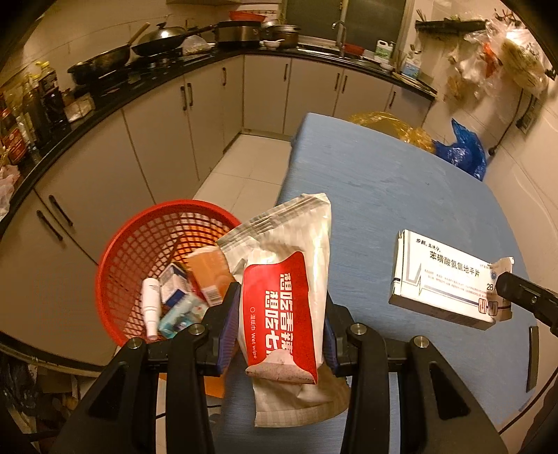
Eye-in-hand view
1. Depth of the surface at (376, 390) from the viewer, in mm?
46 millimetres
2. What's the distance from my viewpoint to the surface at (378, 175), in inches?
14.3 inches
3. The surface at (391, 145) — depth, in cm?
45.8 centimetres
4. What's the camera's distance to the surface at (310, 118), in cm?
47.6 centimetres
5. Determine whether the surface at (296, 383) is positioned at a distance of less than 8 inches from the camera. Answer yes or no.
yes
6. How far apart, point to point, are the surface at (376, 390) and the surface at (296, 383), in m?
0.053 metres
